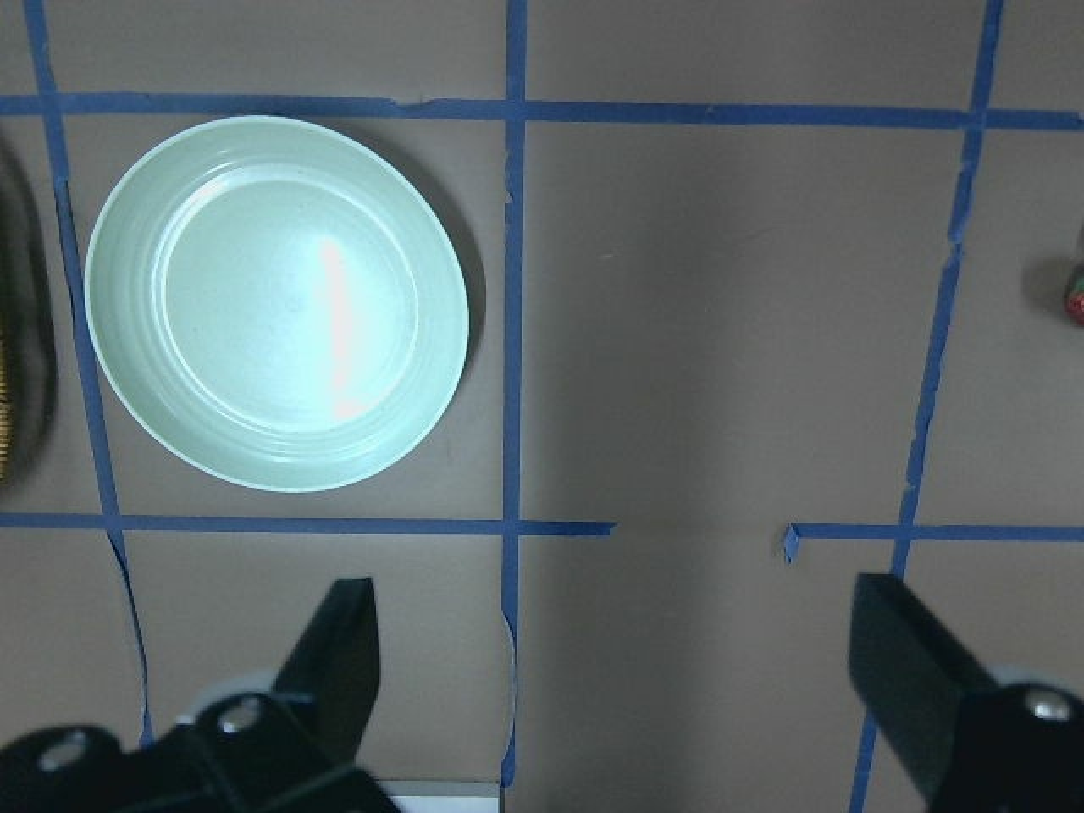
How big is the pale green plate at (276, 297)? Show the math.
Real size ≈ 19.8 cm
Edges: (87, 304), (466, 304)
Size in pixels = 466 − 87 = 379 px
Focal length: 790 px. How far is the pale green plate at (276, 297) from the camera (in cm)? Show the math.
Depth = focal length × real size / size in pixels = 790 × 19.8 / 379 = 41.3 cm
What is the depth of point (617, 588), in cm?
49.2
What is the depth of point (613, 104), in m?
0.41
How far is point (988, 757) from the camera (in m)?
0.09
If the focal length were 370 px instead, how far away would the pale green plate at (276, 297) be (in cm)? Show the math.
Depth = focal length × real size / size in pixels = 370 × 19.8 / 379 = 19.3 cm
